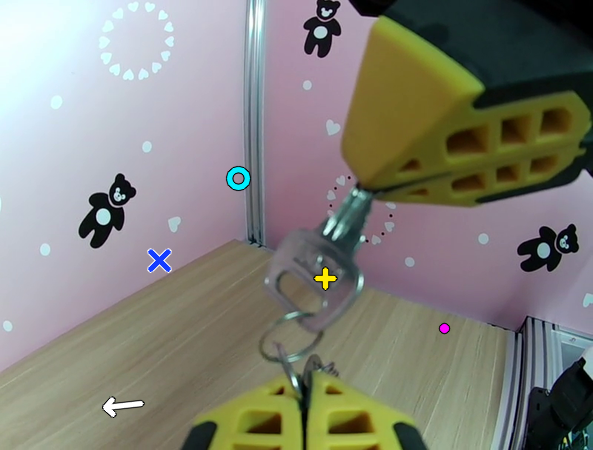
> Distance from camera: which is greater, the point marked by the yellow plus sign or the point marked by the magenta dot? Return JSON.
{"result": "point marked by the magenta dot"}
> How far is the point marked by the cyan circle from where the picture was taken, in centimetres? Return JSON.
{"result_cm": 78.8}
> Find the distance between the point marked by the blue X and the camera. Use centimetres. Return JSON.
{"result_cm": 63.0}
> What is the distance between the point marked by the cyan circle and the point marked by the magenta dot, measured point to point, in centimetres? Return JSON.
{"result_cm": 60.0}
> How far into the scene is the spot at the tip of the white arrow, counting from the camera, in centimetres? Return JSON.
{"result_cm": 31.4}
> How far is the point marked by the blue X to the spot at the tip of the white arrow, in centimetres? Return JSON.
{"result_cm": 37.1}
